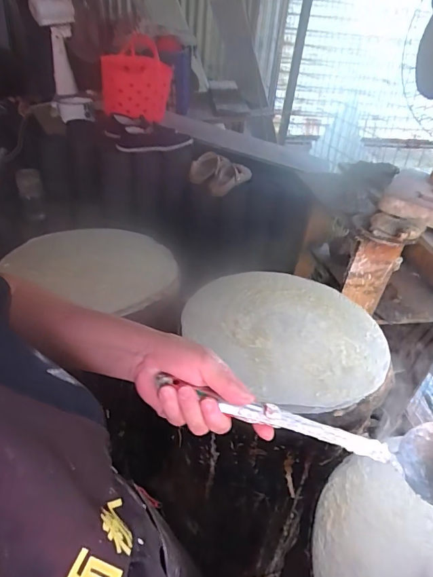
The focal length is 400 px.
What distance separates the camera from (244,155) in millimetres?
1517

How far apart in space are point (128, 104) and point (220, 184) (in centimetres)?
43.0

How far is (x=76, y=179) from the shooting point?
139.0 cm

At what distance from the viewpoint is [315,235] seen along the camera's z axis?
135.7 cm

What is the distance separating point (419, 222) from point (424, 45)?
1.311ft

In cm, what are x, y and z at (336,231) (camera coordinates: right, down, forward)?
(38.4, -18.1, 129.0)

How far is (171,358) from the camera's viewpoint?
381 millimetres

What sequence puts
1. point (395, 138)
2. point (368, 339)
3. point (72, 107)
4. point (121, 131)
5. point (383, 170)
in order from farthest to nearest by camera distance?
point (395, 138)
point (72, 107)
point (121, 131)
point (383, 170)
point (368, 339)

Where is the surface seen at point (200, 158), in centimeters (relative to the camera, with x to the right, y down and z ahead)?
(-5.6, -45.3, 141.1)

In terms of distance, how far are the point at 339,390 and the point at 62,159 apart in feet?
4.030

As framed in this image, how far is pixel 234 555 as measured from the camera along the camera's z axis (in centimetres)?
89.0

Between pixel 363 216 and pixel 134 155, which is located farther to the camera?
pixel 134 155

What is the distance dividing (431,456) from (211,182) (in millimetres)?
1059

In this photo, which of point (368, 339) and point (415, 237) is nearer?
point (368, 339)

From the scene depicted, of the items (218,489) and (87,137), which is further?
(87,137)

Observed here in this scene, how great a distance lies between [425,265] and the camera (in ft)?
4.164

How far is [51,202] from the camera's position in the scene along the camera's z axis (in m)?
1.393

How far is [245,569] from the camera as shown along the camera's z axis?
89.0 cm

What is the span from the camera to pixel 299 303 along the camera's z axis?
2.666 ft

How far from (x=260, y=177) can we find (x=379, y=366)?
2.943 feet

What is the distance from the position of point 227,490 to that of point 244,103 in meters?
1.708

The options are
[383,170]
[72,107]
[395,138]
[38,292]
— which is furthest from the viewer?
[395,138]

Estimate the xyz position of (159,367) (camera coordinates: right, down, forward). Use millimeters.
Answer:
(-54, 74, 380)
